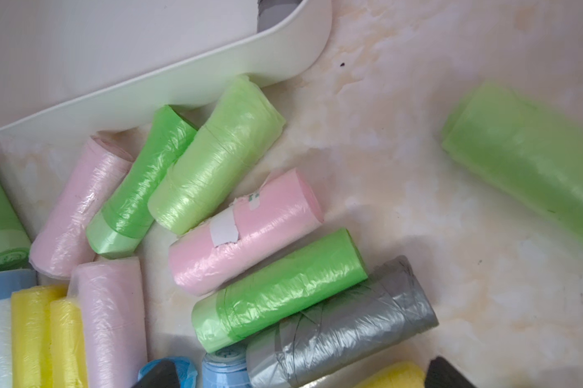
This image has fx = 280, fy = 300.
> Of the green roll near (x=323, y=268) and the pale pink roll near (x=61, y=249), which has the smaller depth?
The green roll is closer to the camera.
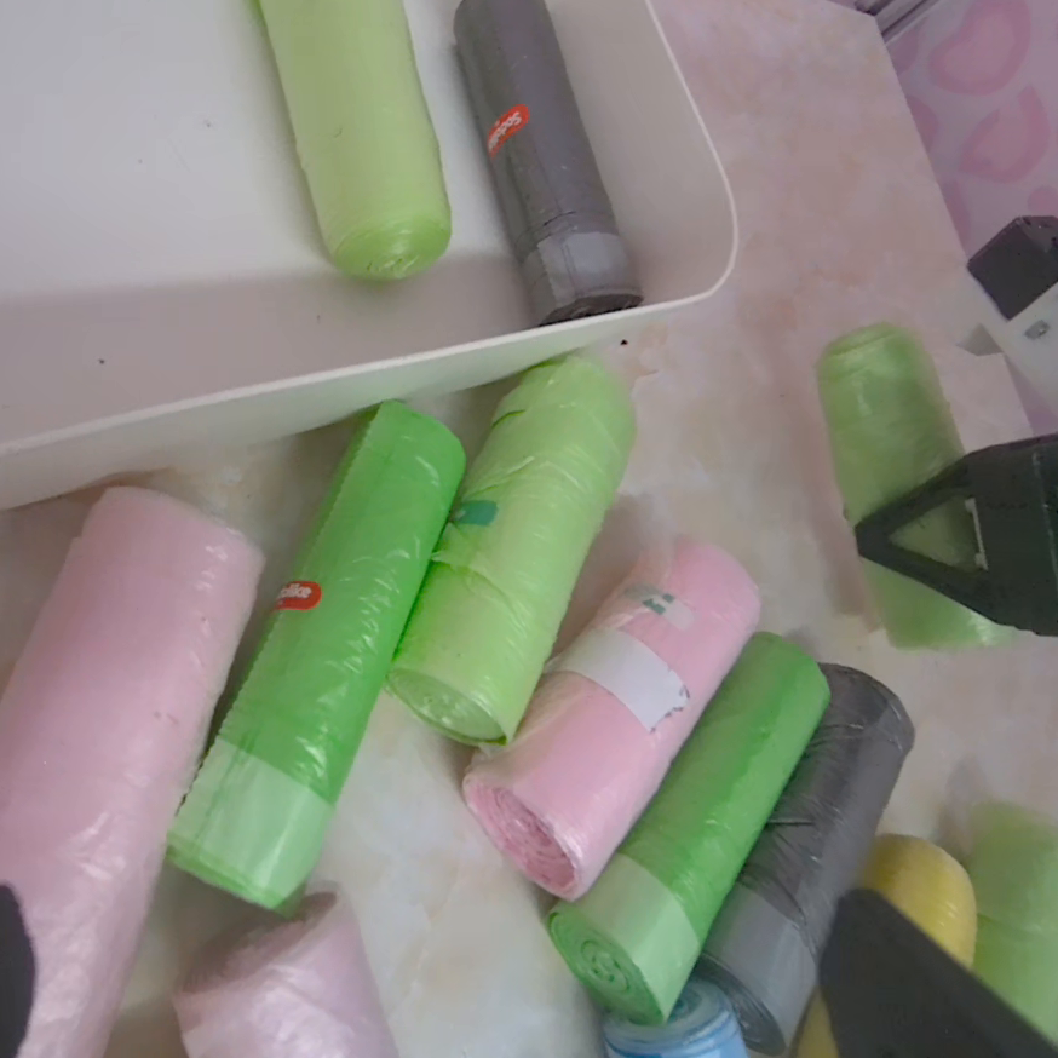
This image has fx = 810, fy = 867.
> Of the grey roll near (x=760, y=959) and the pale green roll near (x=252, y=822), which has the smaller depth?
The pale green roll is closer to the camera.
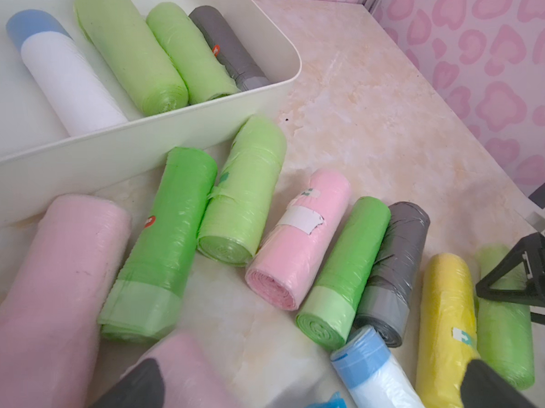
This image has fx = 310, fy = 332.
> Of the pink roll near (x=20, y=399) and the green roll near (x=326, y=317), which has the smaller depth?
The pink roll is closer to the camera.
